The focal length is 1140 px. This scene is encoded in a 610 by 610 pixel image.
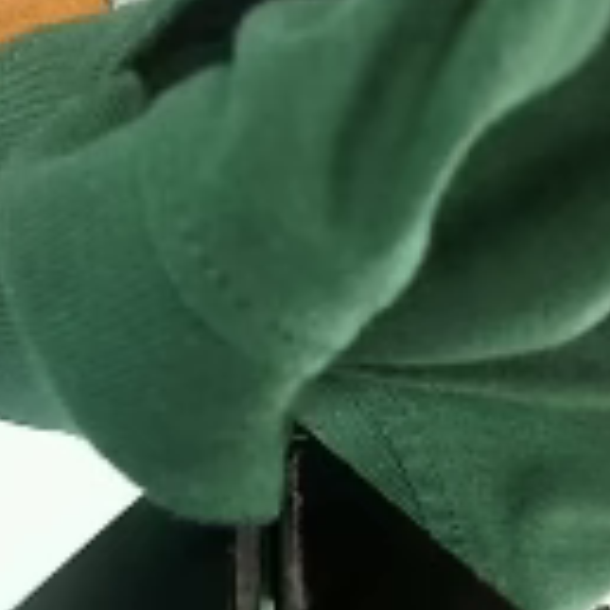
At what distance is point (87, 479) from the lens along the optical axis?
20.9cm

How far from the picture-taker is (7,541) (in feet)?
0.656

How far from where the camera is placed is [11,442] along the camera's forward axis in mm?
187

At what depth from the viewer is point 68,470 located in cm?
20.3

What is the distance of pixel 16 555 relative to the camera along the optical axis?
204 mm

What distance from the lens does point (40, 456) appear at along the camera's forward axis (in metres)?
0.195

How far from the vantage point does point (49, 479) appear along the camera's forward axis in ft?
0.658

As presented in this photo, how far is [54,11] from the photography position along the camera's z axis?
146 mm
